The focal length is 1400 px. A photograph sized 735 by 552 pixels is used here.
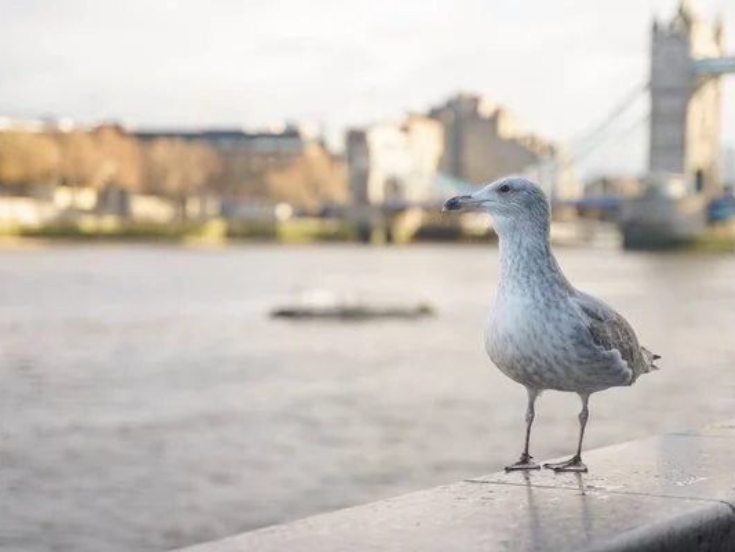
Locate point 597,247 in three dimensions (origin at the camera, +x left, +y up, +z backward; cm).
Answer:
(-1241, 152, -7519)

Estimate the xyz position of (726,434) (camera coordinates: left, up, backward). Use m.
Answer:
(-0.82, -0.36, -3.20)

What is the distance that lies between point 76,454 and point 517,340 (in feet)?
26.9

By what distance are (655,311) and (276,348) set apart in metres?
11.9

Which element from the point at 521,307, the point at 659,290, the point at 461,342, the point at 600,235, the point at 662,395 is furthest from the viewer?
the point at 600,235

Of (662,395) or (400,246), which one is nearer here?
(662,395)

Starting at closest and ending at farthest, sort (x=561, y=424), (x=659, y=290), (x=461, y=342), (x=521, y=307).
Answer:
(x=521, y=307)
(x=561, y=424)
(x=461, y=342)
(x=659, y=290)

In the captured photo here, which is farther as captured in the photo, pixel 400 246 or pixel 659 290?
pixel 400 246

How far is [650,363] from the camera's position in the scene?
290 centimetres

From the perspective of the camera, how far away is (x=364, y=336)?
67.3 ft

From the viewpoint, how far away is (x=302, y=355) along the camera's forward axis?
17.8 m

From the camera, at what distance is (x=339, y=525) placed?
87.1 inches

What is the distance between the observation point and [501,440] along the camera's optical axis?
1089cm

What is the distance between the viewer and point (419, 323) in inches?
919

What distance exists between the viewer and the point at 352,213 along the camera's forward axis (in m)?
77.7

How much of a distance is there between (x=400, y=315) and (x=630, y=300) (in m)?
9.78

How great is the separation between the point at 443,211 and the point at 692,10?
73444 mm

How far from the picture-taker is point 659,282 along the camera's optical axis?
39791 mm

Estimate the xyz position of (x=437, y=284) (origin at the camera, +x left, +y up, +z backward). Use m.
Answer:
(-1.88, -0.24, -37.30)

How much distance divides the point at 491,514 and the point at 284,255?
61.4m

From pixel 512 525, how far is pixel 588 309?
525mm

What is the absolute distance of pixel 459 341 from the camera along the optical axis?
20331 millimetres

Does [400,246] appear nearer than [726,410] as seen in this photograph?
No
